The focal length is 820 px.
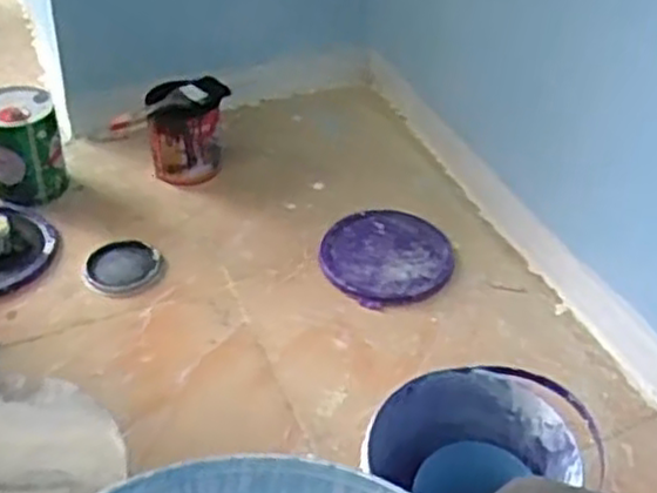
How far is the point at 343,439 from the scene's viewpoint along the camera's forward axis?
0.924 meters

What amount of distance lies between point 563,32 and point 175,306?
0.586m

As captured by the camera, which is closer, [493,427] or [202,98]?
[493,427]

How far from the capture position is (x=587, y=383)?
0.987 metres

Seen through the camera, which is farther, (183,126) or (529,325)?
(183,126)

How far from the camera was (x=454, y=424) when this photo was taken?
787 millimetres

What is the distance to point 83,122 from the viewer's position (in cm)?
130.5

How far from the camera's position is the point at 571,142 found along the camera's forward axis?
1.014 m

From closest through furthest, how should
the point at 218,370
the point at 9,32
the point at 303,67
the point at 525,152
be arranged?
the point at 218,370, the point at 525,152, the point at 303,67, the point at 9,32

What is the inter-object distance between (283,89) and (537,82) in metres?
0.545

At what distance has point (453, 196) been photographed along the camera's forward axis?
1.216 metres

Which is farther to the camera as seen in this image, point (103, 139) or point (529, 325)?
point (103, 139)

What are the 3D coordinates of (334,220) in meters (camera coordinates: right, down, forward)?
(0.010, -0.039, 1.214)

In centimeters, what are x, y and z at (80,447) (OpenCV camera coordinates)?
(-22.2, 18.0, 78.0)

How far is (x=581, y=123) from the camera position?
3.205ft

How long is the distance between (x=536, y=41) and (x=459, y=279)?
334 millimetres

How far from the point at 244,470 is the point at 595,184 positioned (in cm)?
64.5

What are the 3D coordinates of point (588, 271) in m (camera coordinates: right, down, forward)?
(0.328, 0.033, 1.014)

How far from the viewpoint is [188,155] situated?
3.960ft

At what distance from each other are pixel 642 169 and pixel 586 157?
9.2cm

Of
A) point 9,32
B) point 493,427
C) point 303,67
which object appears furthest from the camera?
point 9,32

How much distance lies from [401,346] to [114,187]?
1.614 feet

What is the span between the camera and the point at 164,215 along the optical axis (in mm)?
1184
